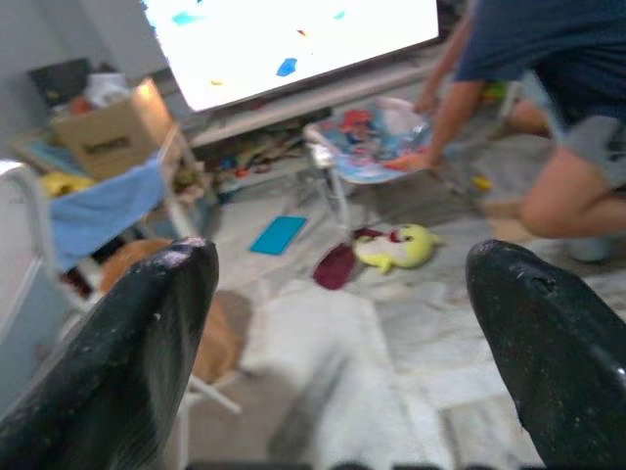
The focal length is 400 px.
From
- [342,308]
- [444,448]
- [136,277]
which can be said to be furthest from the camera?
[342,308]

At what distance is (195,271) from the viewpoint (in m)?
0.08

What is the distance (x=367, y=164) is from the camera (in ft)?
3.94

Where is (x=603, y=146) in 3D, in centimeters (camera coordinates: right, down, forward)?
(56.1, -17.0, 77.5)

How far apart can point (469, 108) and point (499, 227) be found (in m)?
0.45

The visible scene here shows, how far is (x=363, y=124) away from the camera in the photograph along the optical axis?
4.983 feet

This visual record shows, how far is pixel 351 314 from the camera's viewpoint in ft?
3.48

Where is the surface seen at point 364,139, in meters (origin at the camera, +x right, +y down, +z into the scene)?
(0.176, -0.349, 1.485)

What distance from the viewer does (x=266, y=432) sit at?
873 mm

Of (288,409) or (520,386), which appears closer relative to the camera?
(520,386)

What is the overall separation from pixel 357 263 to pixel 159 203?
0.68 m

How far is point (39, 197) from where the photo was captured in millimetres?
551

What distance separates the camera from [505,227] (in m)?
1.16

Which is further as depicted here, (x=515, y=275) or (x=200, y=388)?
(x=200, y=388)

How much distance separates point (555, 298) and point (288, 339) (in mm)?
1027

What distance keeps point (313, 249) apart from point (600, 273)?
2.583 ft

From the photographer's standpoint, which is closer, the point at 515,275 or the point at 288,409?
the point at 515,275

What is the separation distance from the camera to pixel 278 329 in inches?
42.89

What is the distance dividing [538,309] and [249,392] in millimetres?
984

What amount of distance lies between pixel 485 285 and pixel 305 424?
878 millimetres

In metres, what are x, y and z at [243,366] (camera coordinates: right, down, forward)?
(-0.192, 0.346, 1.024)

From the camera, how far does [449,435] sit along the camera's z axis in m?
0.78

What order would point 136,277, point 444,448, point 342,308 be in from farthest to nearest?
point 342,308
point 444,448
point 136,277
